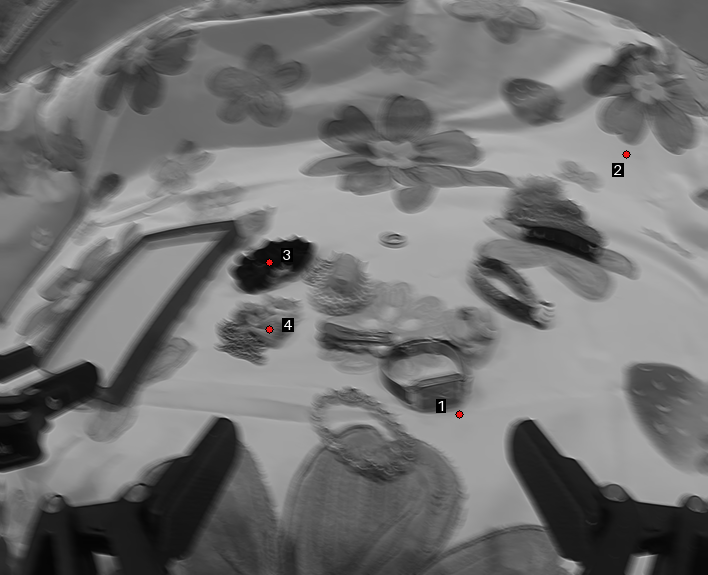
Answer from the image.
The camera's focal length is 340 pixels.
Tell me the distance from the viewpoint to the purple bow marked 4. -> 27.7 cm
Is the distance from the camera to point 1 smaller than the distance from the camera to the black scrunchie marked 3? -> Yes
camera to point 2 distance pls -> 41.4 cm
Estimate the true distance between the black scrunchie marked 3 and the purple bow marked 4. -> 9.5 cm
